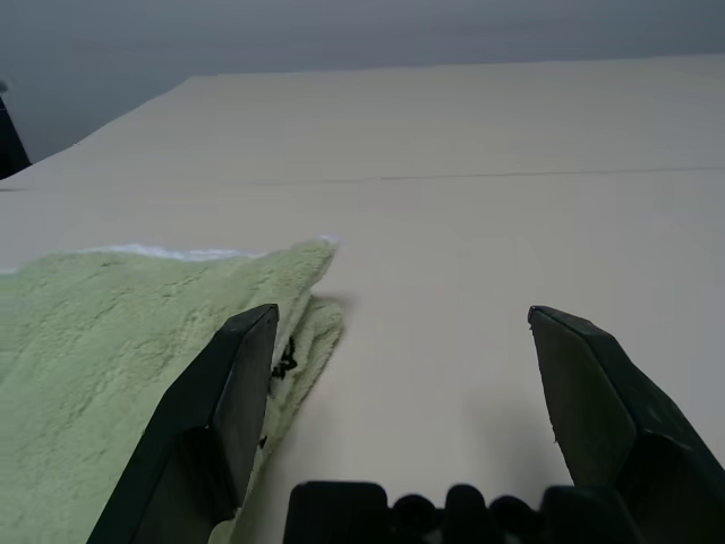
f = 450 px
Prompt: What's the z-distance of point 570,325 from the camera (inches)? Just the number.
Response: 4.1

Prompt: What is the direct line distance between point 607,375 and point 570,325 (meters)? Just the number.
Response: 0.019

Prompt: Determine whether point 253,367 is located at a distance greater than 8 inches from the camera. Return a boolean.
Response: false

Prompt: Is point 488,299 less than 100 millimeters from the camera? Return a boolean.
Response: false

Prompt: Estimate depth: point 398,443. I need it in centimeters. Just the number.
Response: 16.6

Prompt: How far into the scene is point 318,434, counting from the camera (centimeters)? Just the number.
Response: 17.3

